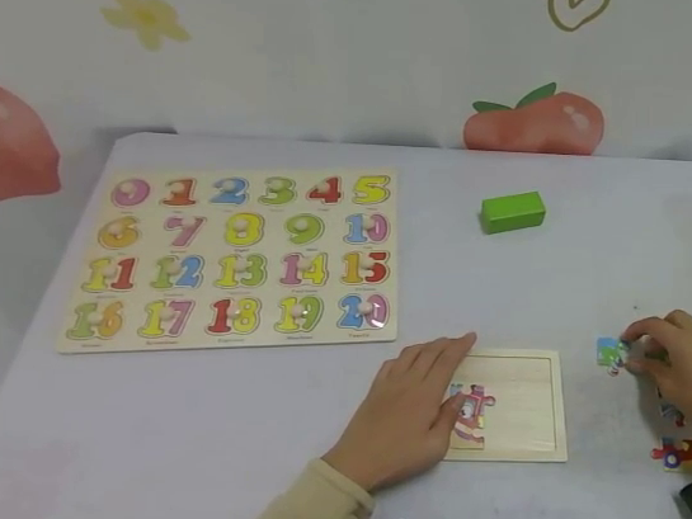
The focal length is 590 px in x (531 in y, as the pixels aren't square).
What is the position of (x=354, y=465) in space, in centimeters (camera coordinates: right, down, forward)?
(0.7, 17.0, 45.3)

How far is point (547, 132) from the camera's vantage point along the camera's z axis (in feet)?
2.032

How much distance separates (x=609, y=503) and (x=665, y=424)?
0.092 meters

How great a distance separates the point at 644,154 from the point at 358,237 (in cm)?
35.8

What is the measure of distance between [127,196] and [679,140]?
0.603m

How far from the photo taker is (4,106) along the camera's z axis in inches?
26.44

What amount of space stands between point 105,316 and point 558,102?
1.607ft

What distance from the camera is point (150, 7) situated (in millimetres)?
554

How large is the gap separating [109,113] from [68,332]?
258 mm

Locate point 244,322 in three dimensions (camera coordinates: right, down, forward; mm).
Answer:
(-89, 64, 576)

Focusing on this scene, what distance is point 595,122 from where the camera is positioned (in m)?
0.597

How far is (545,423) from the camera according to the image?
0.490m

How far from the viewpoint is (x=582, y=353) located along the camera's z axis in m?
0.518

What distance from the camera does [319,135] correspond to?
0.674 meters

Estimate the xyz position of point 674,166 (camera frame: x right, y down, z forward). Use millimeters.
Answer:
(388, -124, 643)

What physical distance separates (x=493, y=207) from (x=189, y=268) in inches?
12.01

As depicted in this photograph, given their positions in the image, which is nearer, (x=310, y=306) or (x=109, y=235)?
(x=310, y=306)

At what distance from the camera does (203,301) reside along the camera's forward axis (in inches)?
23.39

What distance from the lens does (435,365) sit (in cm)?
49.5
